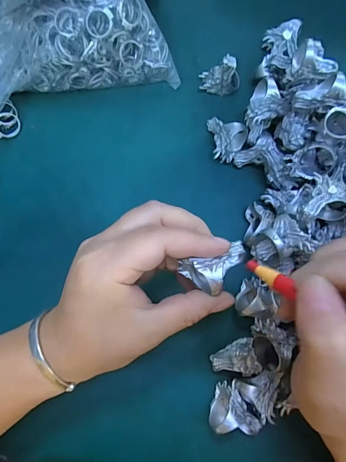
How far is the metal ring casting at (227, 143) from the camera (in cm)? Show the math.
Edge pixels: (220, 120), (221, 163)
Actual size: about 3.6 cm
Size in pixels = sqrt((221 - 220)^2 + (163 - 120)^2) = 43 px
Focal length: about 340 px
Depth = focal length * actual size / size in pixels = 340 * 3.6 / 43 = 28.5 cm
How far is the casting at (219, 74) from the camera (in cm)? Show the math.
Edge pixels: (227, 53), (227, 95)
Actual size: about 3.6 cm
Size in pixels = 95 - 53 = 42 px
Depth = focal length * actual size / size in pixels = 340 * 3.6 / 42 = 29.1 cm
